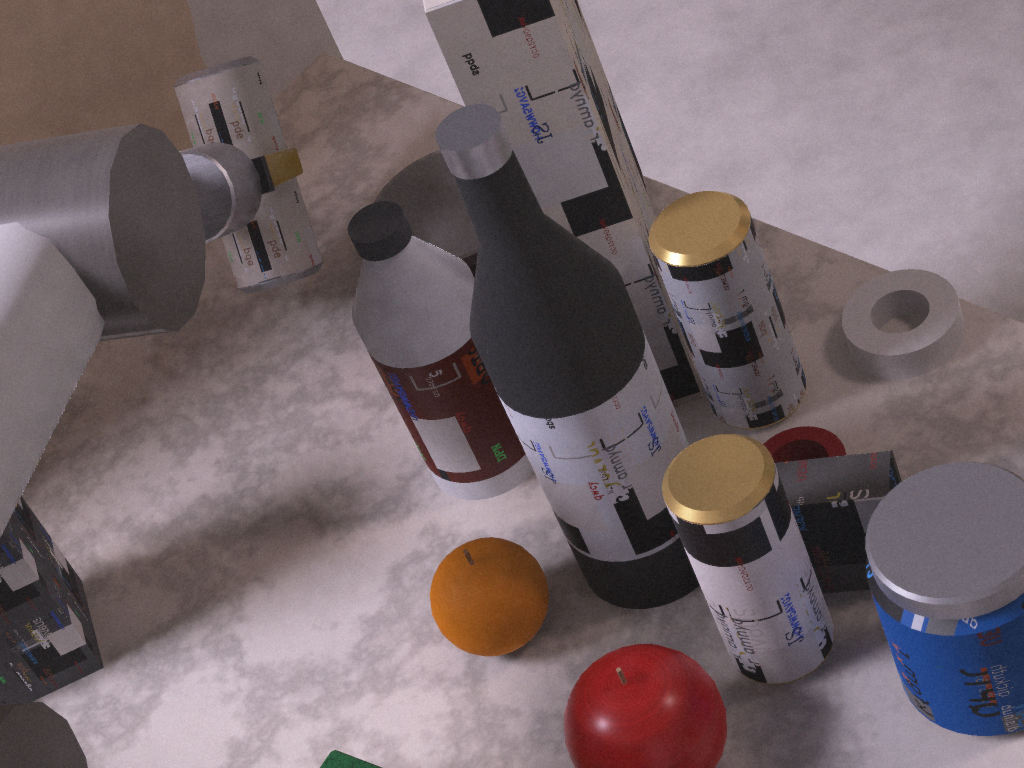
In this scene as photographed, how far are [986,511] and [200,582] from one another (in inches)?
18.67

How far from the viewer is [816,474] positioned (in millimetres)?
1166

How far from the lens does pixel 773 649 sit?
45.35 inches

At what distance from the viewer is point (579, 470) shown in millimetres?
1159

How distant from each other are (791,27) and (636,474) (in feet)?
4.593

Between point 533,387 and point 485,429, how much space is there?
0.171 meters

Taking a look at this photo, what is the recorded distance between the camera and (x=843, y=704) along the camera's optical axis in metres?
1.157

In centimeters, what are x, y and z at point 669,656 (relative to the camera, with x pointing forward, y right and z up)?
(112.8, 7.4, -12.7)

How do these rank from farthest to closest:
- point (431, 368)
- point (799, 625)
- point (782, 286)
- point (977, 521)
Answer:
point (782, 286)
point (431, 368)
point (799, 625)
point (977, 521)

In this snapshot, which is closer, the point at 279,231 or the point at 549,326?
the point at 549,326

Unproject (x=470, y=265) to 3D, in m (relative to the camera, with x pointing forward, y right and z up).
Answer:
(1.436, -0.025, 0.070)

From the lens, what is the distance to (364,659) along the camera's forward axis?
127.1 centimetres

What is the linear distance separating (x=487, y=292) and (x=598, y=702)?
196 mm

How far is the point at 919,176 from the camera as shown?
2278mm

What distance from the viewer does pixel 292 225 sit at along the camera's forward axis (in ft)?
4.681

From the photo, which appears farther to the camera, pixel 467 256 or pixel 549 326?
pixel 467 256

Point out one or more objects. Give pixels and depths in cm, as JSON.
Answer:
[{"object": "jar", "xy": [954, 593], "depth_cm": 105.0}, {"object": "can", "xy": [255, 130], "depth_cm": 141.6}]

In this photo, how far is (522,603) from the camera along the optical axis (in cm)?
121.0
